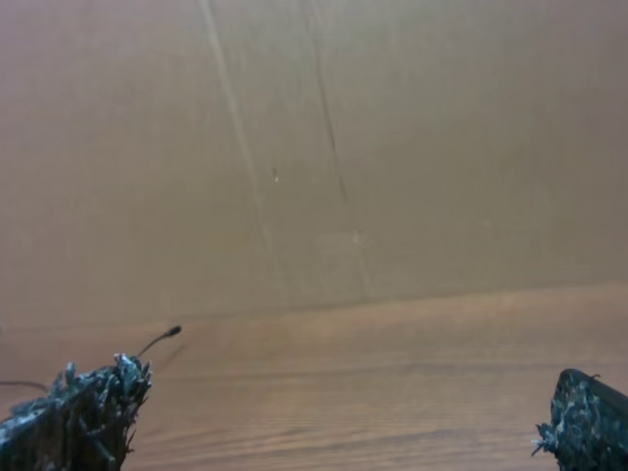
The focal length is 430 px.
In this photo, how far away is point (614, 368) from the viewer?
0.418 m

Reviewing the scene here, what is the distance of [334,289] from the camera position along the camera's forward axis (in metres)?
0.691

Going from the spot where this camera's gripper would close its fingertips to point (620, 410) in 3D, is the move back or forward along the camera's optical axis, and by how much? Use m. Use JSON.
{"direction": "back", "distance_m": 0.025}

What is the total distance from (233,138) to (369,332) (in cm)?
34.9

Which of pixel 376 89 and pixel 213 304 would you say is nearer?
pixel 376 89

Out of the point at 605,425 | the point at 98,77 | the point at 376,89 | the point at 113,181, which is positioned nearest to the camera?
the point at 605,425

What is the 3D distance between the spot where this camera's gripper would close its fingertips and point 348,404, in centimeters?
41.6

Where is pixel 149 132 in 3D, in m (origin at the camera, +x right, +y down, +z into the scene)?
(-0.254, -0.160, 0.682)

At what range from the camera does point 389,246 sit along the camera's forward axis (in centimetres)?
63.6

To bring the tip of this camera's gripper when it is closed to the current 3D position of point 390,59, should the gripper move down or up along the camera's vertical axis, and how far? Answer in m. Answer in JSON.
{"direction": "up", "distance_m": 0.261}

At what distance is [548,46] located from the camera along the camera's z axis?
0.481 metres

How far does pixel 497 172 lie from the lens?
55.1 centimetres

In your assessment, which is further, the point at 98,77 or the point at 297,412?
the point at 98,77

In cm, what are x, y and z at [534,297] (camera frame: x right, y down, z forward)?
(30.9, 8.7, 57.1)

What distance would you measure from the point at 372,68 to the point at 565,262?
1.239 ft

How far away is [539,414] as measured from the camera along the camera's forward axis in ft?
1.294

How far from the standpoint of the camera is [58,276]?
0.856 meters

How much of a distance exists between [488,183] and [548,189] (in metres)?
0.078

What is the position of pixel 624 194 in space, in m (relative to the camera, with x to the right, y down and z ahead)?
(0.402, -0.053, 0.514)

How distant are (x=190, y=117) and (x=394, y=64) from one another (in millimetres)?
312

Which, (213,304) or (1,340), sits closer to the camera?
(213,304)

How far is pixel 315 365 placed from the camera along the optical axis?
0.563m

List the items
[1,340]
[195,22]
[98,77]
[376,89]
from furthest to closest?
[1,340] → [98,77] → [195,22] → [376,89]

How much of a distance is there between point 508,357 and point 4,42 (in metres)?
0.862

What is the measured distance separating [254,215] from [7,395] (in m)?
0.483

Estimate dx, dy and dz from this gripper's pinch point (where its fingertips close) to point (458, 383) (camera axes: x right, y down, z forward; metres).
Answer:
(0.154, 0.131, 0.367)

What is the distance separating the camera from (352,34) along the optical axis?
1.777ft
